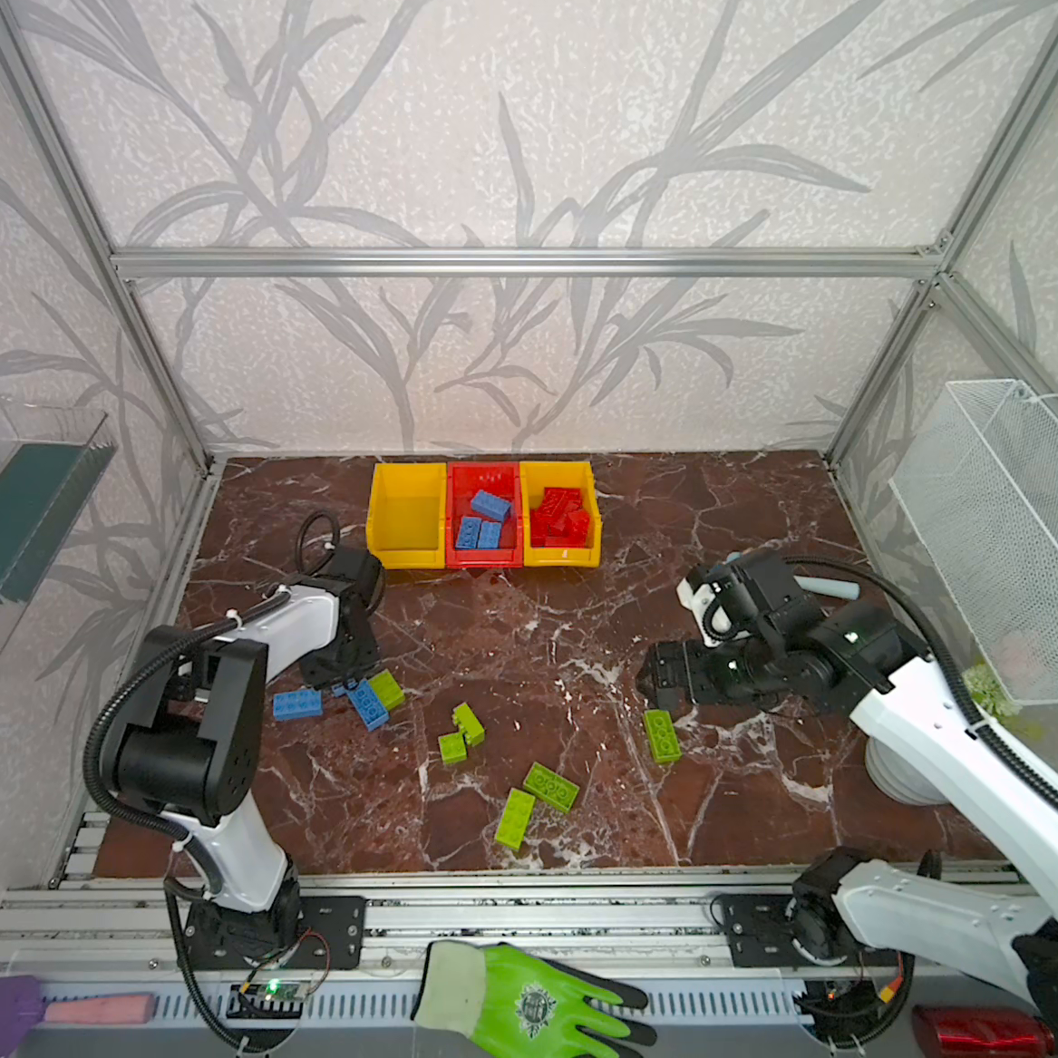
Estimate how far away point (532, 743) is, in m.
0.894
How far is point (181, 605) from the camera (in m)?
1.037
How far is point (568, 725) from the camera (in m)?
0.909
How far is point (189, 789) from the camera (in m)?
0.475
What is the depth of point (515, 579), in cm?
105.9
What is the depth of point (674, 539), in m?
1.111
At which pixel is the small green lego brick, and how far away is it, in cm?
(452, 748), 87.4 cm
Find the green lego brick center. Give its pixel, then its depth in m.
(465, 720), 0.887 m
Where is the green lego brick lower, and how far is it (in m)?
(542, 781), 0.841 m
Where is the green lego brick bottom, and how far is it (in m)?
(516, 815), 0.817 m
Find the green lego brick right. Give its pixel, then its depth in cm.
(665, 744), 87.3 cm
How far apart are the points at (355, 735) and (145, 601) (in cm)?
44.8
